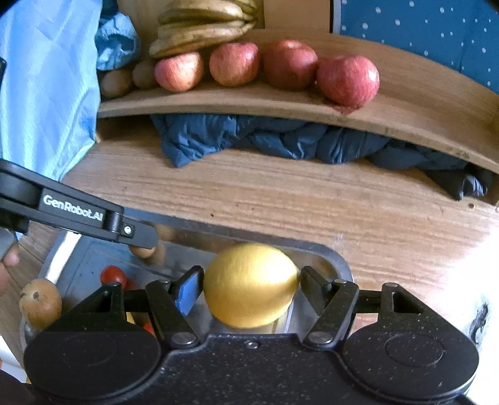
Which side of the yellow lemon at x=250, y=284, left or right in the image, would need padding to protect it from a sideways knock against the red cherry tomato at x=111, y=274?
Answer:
left
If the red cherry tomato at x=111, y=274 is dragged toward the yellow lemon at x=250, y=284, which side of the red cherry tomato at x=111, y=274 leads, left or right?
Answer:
right
